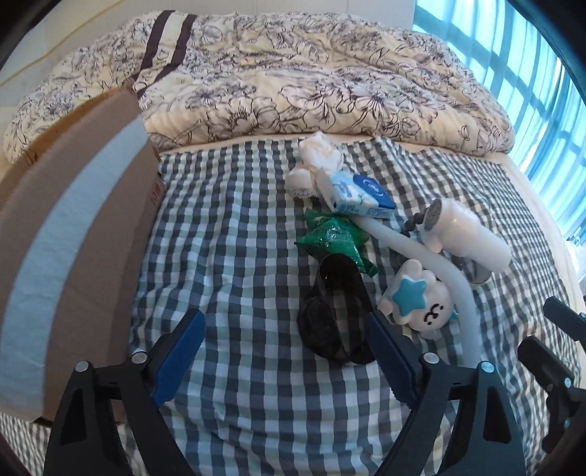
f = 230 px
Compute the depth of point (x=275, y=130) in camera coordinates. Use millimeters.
About 303 mm from the camera.
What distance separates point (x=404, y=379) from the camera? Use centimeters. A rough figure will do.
About 6 cm.
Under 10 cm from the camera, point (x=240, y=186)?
no
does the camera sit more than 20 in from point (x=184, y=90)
no
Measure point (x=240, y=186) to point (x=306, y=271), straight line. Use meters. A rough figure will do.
My estimate is 0.12 m.
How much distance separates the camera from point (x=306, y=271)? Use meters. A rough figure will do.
Close to 0.19 m.
